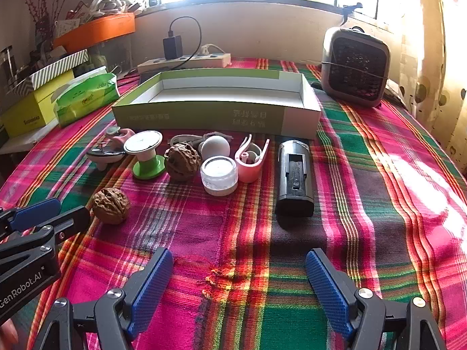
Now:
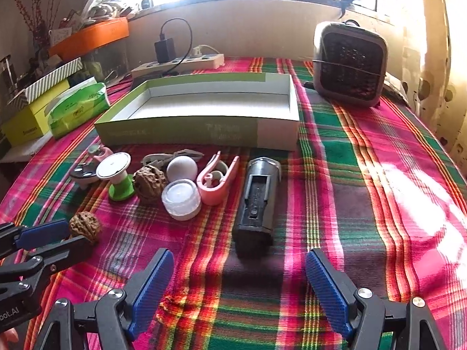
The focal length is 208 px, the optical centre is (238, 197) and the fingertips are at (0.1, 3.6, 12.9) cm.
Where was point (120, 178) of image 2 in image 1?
[149, 155]
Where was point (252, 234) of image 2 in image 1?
[297, 203]
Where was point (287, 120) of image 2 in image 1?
[310, 110]
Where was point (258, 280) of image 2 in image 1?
[304, 247]
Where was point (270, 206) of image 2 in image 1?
[309, 180]
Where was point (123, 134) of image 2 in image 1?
[142, 118]
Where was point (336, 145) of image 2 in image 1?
[349, 137]
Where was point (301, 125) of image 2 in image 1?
[318, 117]
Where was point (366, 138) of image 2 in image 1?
[373, 133]
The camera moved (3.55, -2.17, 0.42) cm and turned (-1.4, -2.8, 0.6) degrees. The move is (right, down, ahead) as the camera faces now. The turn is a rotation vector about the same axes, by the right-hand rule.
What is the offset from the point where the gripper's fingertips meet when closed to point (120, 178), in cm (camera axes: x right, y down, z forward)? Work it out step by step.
Same point in image 1: (149, 155)
Lens distortion: too large to triangulate
Estimated depth ≈ 15.6 cm
Right of the camera ≈ -10.0 cm
Down from the camera ≈ -1.6 cm
Offset = (right, down, depth) - fingertips = (-10.0, -1.6, 15.6) - (0.1, 3.6, 12.9) = (-10.1, -5.2, 2.7) cm
Between the fingers? no
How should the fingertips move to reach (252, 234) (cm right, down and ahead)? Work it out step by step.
Same point in image 1: (297, 203)
Lens distortion: small
Corrected for the turn = (297, 203) rotated by (1.4, 2.8, -0.6) degrees = (308, 197)
Disparity in x = 308 - 252 = 56 px
Pixels from centre = 308 - 238 = 70 px
Depth = (focal length · move right - pixels from centre · move ahead) / disparity = (208 · 3.55 - 70 · 0.42) / 56 = (738.4 - 29.4) / 56 = 709 / 56 = 12.7 cm
Right of the camera = (x - centre x) · depth / focal length = (252 - 238) · 12.7 / 208 = 0.9 cm
Down from the camera = (y - centre y) · depth / focal length = (234 - 197) · 12.7 / 208 = 2.3 cm
Offset = (right, down, depth) - fingertips = (0.9, 2.3, 12.7) - (0.1, 3.6, 12.9) = (0.8, -1.3, -0.2) cm
Between the fingers? maybe
